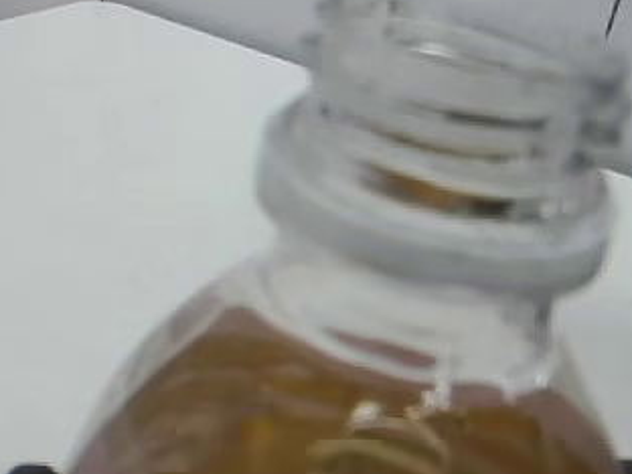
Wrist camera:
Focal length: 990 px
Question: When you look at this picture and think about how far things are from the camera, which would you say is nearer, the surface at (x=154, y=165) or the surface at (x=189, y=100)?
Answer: surface at (x=154, y=165)

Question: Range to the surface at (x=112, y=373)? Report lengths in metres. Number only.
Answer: 0.354

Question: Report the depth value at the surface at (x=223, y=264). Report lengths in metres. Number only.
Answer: 0.439

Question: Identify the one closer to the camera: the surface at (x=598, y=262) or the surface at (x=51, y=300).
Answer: surface at (x=51, y=300)

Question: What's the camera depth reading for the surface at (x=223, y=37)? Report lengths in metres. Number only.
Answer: 0.735

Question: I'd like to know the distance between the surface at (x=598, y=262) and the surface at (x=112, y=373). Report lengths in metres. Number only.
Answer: 0.262

